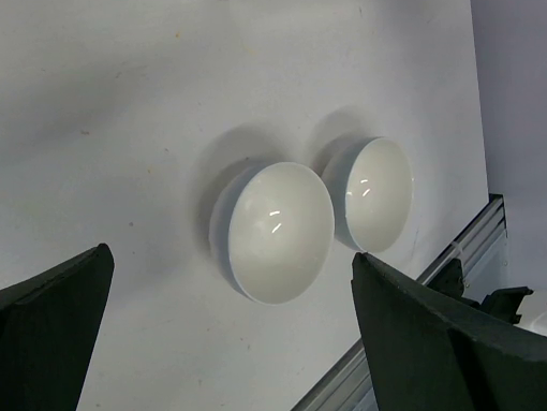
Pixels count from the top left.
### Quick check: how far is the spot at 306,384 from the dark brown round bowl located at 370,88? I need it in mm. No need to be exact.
I can't spot any dark brown round bowl.

### Tell me the distance between the camera and the white bowls located at 276,231. I need it in mm. No need to be exact.
393 mm

### How far away from the viewer does the spot at 352,29 sit? I need it in mm. No need to be exact.
462 mm

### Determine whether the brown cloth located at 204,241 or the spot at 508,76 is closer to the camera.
I can't answer that: there isn't a brown cloth in the photo.

### I'm wondering how far the spot at 263,172 is from the spot at 435,339. I need it in mm. No need to be exact.
243 mm

